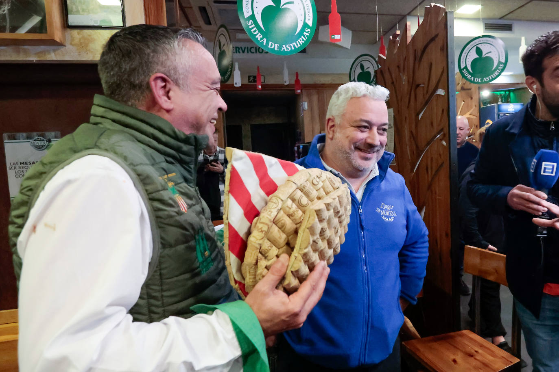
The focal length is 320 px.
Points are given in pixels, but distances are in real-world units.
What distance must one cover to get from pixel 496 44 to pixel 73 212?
539 cm

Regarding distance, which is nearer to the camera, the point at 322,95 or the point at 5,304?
the point at 5,304

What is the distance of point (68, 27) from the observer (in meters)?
1.74

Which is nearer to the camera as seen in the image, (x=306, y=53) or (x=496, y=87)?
(x=306, y=53)

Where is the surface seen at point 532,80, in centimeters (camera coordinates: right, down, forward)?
(129, -54, 161)

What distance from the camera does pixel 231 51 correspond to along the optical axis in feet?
8.43

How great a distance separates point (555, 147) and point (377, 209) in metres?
0.91

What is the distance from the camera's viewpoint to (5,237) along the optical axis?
1983mm

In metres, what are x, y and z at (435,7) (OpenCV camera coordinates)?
(1.05, -1.21, 2.12)

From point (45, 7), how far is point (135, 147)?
1.54 m

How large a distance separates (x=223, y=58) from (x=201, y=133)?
6.71 feet

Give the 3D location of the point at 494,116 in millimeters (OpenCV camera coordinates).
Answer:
(4854, -1575, 7113)

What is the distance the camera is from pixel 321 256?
77 centimetres

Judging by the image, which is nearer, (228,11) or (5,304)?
(5,304)

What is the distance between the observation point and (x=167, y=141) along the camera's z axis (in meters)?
0.79

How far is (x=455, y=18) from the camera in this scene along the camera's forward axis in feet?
19.2

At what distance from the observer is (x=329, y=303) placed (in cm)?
135

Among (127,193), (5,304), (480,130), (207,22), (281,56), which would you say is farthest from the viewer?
(281,56)

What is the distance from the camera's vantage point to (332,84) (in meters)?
6.72

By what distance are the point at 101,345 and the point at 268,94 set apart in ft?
22.7

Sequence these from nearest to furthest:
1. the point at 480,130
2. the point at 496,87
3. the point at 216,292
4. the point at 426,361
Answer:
the point at 216,292 → the point at 426,361 → the point at 480,130 → the point at 496,87

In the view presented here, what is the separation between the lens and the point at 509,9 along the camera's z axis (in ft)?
17.8

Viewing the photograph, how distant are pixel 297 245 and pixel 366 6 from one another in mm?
5270
